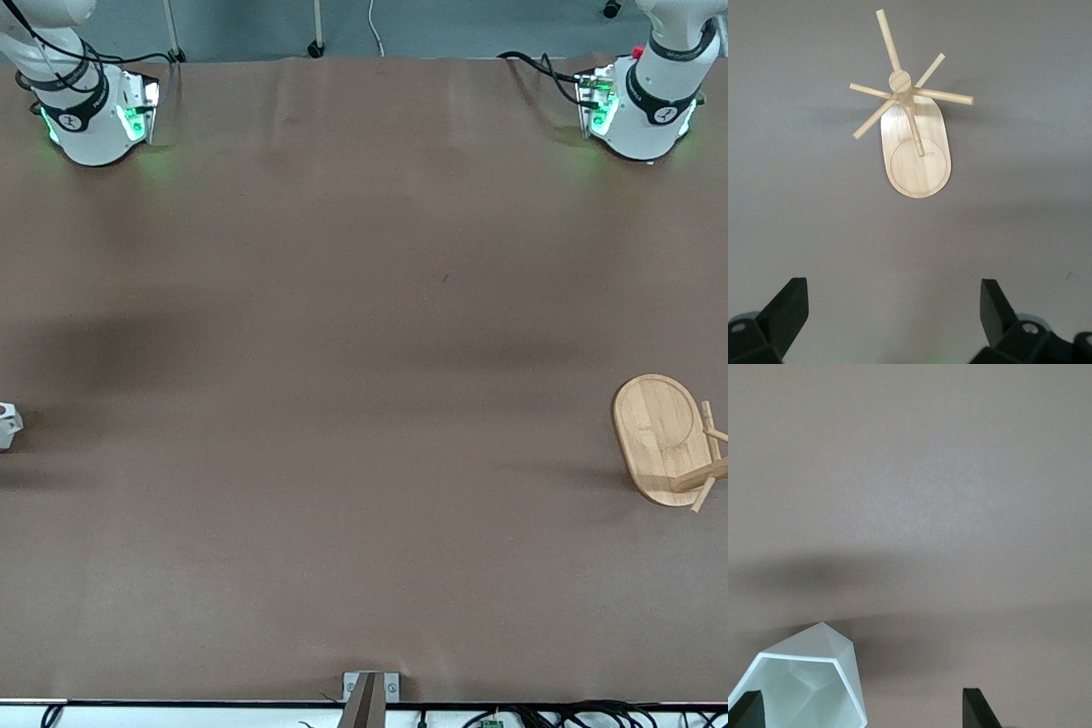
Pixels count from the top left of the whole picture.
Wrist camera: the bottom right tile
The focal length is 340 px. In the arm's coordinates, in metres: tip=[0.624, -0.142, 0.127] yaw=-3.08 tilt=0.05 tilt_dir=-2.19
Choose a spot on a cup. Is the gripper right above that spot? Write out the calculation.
Cup: at (804, 711)
Where the gripper would land: (867, 632)
Error right in the picture: about -0.047 m
Error up in the picture: about -0.049 m
Picture right, in the arm's axes = (cos(yaw), sin(yaw)) = (cos(-3.08), sin(-3.08)) = (-0.998, -0.062)
Picture up, in the arm's axes = (-sin(yaw), cos(yaw)) = (0.062, -0.998)
Move = error right * picture right + error up * picture up = -0.047 * (-0.998, -0.062) + (-0.049) * (0.062, -0.998) = (0.044, 0.052) m
Goal = tip + move = (0.624, -0.142) + (0.044, 0.052) = (0.668, -0.090) m
Length of the move = sqrt(0.044^2 + 0.052^2) = 0.068 m
Lined up (within 0.02 m)? 0.068 >= 0.02, so no
